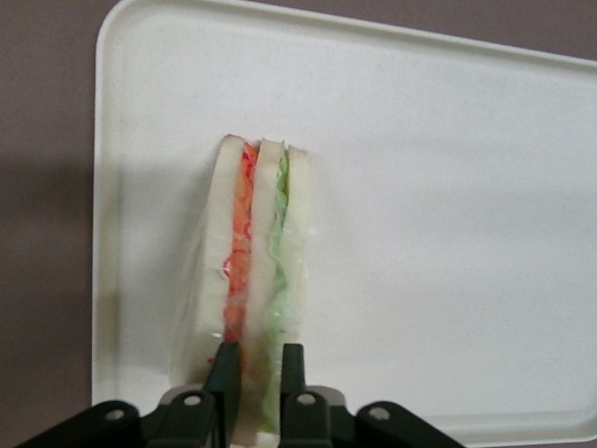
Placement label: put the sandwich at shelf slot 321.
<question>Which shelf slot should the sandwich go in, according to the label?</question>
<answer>The sandwich should go in shelf slot 321.</answer>
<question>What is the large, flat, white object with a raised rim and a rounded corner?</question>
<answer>A white tray</answer>
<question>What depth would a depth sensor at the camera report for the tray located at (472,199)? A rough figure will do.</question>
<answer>about 11in</answer>
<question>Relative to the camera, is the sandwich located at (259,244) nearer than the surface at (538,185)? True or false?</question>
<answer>true</answer>
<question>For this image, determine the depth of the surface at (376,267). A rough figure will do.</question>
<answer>about 11in</answer>
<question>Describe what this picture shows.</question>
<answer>A black gripper is at a sandwich with red and green fillings, which is on a white tray on a brownish surface.</answer>
